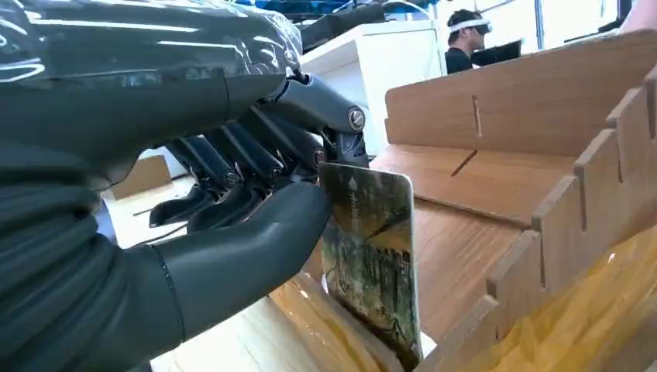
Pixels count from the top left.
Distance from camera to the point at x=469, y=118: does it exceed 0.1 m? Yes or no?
Yes
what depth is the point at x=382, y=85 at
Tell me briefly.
0.506 m from the camera.
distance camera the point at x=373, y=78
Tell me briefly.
It's about 0.499 m away.
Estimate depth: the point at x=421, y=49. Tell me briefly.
0.532 m or so.
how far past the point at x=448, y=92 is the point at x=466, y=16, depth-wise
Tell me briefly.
Just about 1.488 m.
